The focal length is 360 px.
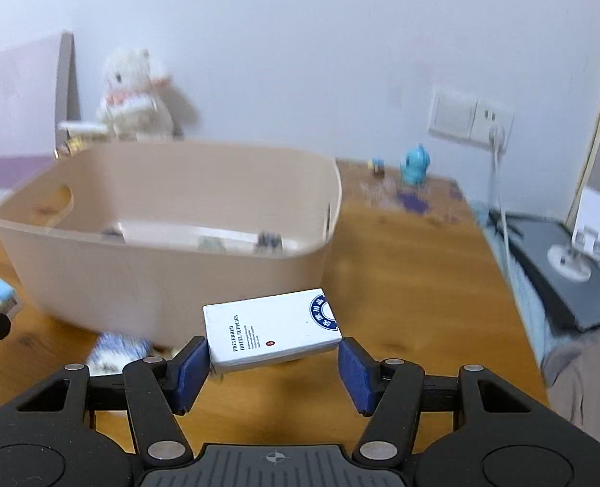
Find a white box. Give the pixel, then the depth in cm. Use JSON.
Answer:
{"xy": [273, 330], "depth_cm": 14.3}

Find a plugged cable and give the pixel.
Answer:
(499, 195)

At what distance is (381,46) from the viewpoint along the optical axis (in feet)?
1.882

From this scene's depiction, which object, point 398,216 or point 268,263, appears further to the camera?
point 398,216

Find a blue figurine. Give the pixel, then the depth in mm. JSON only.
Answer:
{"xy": [414, 164], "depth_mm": 608}

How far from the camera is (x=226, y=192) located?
0.395 metres

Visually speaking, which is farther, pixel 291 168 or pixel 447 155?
pixel 447 155

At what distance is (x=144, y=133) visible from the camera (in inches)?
23.63

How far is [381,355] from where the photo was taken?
297 mm

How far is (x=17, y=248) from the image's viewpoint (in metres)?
0.220

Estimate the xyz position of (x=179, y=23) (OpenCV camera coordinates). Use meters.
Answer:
(-0.229, -0.441, 0.585)

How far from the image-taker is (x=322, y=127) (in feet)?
2.211

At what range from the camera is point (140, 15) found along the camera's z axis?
0.576 m

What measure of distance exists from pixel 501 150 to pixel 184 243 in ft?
2.037

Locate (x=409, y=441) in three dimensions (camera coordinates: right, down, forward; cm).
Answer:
(2.2, 3.8, 6.0)

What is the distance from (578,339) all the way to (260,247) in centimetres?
47.3

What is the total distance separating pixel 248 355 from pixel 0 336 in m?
0.169

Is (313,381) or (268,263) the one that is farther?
(313,381)

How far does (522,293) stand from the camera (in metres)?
0.489

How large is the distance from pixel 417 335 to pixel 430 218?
0.253 meters
